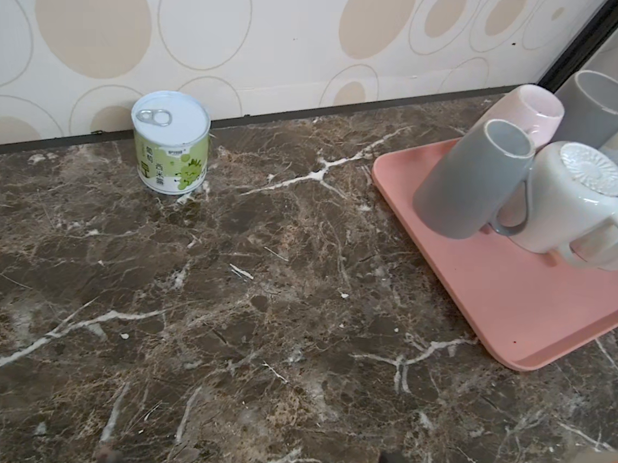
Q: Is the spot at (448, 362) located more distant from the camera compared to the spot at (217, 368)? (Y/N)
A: Y
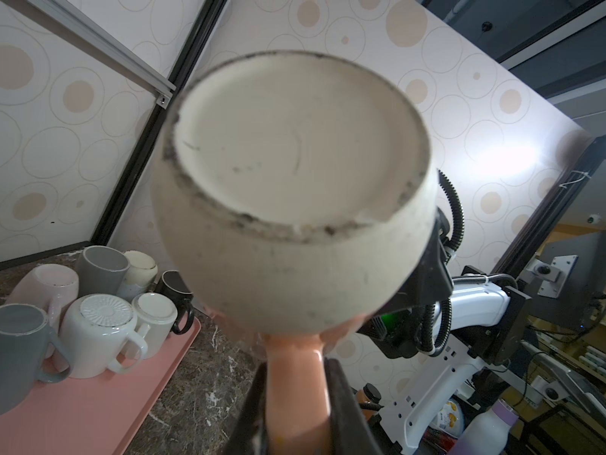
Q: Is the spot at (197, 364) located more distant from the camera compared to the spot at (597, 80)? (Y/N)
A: N
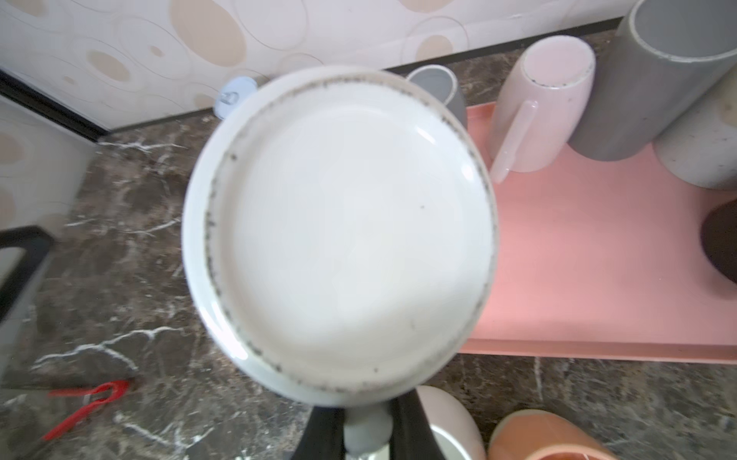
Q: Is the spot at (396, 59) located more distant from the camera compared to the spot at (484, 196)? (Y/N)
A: Y
